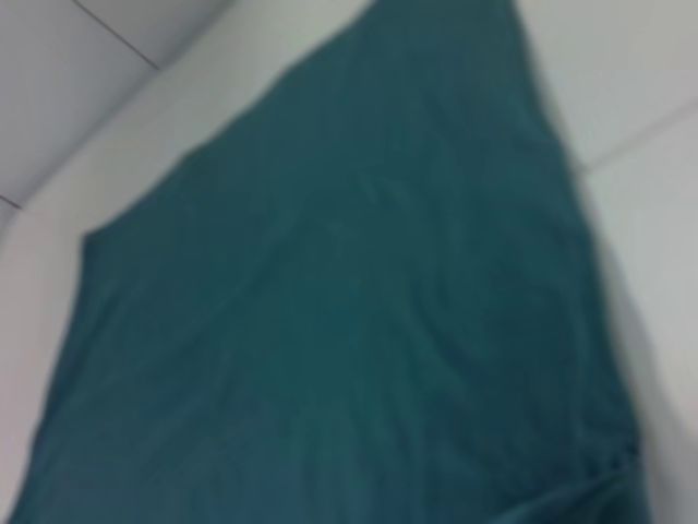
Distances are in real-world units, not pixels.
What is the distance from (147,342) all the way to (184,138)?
27.5 cm

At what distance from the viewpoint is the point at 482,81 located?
16.10 inches

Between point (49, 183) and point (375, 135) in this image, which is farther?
point (49, 183)

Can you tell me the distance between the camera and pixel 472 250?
1.125ft

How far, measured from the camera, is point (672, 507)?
0.729 ft

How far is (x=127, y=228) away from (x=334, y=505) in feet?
1.53

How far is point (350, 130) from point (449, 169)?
0.12 metres

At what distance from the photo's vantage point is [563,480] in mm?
248

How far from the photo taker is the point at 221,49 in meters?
0.79

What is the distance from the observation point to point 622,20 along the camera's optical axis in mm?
355

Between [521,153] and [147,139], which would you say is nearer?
[521,153]

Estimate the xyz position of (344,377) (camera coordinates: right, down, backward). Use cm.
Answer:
(-0.6, 6.1, -36.0)

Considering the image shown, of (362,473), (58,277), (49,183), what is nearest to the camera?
(362,473)

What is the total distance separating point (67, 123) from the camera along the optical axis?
0.98 m

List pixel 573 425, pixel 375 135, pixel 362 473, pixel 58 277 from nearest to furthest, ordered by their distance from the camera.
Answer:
1. pixel 573 425
2. pixel 362 473
3. pixel 375 135
4. pixel 58 277

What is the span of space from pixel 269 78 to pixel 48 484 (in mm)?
409

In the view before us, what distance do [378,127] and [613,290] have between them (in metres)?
0.23

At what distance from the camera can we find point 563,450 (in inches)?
10.01

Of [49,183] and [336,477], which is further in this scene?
[49,183]

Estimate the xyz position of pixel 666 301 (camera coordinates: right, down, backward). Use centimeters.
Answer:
(12.2, 1.4, -26.1)

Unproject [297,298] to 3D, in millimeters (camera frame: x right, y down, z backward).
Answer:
(-38, 22, -429)

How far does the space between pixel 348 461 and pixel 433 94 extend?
24.3cm

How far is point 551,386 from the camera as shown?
10.72 inches
